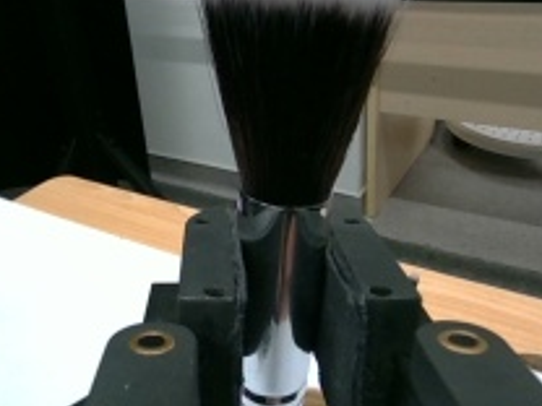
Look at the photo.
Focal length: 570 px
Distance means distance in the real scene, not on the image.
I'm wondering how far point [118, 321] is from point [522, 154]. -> 1.63 m.
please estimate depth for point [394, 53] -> 1.41 m.
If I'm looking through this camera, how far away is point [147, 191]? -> 1.64 m.
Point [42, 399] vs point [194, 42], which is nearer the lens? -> Point [42, 399].
